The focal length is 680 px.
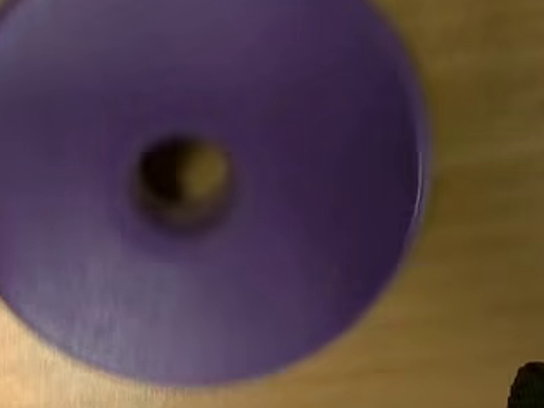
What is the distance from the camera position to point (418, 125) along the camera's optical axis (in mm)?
102

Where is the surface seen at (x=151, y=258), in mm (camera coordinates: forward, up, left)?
(105, -9, 19)

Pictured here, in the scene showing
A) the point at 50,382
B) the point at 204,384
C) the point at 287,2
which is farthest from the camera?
the point at 50,382

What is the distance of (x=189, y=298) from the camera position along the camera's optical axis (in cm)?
10.8

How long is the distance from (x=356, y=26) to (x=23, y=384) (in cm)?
9.7

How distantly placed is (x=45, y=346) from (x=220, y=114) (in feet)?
0.22

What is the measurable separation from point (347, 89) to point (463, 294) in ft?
0.18

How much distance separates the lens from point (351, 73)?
3.85 inches

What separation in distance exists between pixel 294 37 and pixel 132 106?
0.082ft

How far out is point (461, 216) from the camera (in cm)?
12.9

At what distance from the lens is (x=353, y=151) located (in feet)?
0.34

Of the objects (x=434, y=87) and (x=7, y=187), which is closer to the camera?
(x=7, y=187)

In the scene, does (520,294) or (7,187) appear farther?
(520,294)

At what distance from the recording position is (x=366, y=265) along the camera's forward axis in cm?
10.9

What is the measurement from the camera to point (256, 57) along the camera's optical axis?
0.10m

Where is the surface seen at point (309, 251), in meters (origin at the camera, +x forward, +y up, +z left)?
(0.107, -0.007, -0.006)

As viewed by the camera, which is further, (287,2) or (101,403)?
(101,403)

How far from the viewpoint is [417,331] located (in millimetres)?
137

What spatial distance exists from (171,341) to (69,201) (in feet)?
0.10

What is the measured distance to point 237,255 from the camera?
106 millimetres

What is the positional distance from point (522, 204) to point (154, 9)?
0.08m

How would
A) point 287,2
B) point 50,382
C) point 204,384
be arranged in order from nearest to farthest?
point 287,2
point 204,384
point 50,382

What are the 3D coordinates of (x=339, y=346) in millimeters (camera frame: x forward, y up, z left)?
(137, -28, -13)
